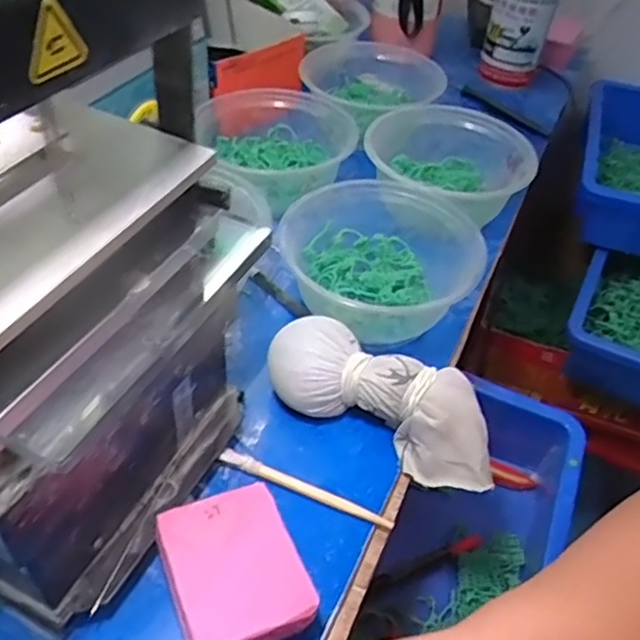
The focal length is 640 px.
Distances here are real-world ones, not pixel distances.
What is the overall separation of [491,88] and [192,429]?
0.534 m

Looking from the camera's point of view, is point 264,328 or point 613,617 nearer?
point 613,617

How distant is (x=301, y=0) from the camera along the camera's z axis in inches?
27.69

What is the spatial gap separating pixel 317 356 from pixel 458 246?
145 millimetres

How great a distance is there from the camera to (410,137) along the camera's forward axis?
0.569 m

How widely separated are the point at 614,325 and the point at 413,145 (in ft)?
0.993

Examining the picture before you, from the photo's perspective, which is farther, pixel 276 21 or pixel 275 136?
pixel 276 21

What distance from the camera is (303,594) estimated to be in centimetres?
29.4

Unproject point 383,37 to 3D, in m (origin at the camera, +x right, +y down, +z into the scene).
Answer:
(0.075, -0.331, 0.749)

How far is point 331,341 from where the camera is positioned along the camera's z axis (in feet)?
1.248

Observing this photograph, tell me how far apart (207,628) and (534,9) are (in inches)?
24.86

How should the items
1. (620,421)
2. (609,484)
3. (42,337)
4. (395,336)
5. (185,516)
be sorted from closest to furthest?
(42,337) < (185,516) < (395,336) < (620,421) < (609,484)

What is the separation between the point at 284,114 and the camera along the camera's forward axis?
1.843ft

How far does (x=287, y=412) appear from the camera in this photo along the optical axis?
0.392 meters

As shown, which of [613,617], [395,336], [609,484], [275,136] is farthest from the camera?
[609,484]

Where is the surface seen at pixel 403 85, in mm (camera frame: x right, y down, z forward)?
(87, -243, 663)

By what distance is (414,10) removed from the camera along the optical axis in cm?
70.6

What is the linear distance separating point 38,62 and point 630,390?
24.22 inches

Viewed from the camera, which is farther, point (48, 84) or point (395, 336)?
point (395, 336)

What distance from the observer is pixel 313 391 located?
0.371m

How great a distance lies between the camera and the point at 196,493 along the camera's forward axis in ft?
1.161

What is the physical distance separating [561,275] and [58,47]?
875 millimetres

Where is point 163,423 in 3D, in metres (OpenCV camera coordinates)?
(-0.079, 0.053, 0.324)
